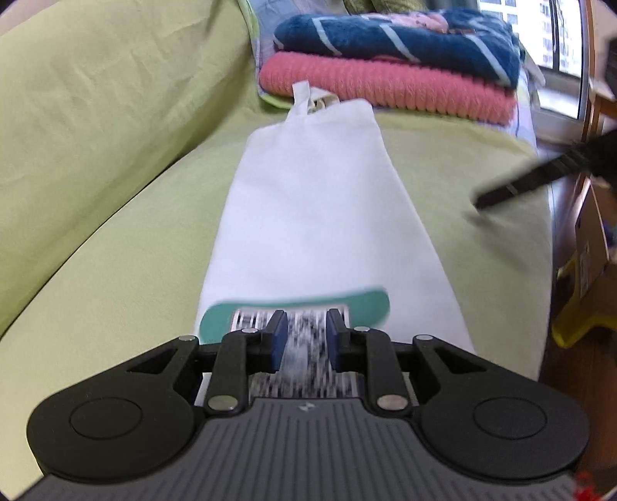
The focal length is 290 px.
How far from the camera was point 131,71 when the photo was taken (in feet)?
1.061

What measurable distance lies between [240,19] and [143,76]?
245mm

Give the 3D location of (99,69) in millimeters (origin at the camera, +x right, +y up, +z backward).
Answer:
(-324, 280, -281)

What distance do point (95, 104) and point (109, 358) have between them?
0.369m

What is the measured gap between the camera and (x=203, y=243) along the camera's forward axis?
26.7 cm

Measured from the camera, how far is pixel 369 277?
0.184 meters

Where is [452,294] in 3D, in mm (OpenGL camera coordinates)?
(90, -27, -167)

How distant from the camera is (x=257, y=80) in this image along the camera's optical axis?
1.753 feet

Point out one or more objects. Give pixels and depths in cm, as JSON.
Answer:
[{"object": "white shopping bag", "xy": [316, 215], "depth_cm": 23.5}, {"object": "green backrest", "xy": [96, 127], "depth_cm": 31.4}]

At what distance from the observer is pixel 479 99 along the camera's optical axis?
0.333m

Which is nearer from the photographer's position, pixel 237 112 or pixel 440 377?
pixel 440 377

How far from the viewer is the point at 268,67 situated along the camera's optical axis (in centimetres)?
50.6

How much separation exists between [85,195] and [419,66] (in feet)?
1.854

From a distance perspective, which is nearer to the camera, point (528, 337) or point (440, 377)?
point (440, 377)

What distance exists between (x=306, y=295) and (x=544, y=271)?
0.199 m

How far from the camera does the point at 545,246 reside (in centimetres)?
19.9

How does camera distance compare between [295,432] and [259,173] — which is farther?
[259,173]

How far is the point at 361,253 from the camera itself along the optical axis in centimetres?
20.0
